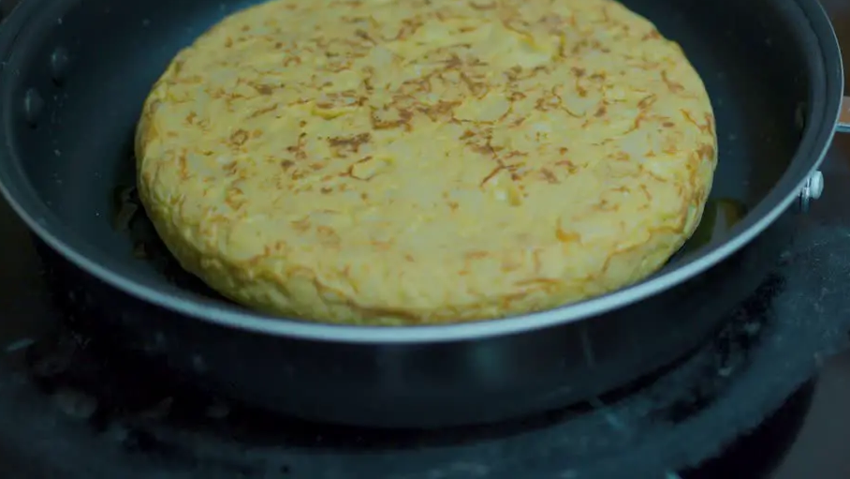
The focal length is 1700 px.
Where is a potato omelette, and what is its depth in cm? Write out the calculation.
Pixel: (429, 148)
Edge pixels: (136, 157), (711, 133)
Apparent size = √((711 - 136)² + (157 - 133)²) = 576 px
Real size ≈ 18.1 cm
Distance from the camera = focal length × real size / apparent size = 1700 × 18.1 / 576 = 53.4 cm
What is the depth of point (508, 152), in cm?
53.0
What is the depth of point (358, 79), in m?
0.567
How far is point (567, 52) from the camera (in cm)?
58.0
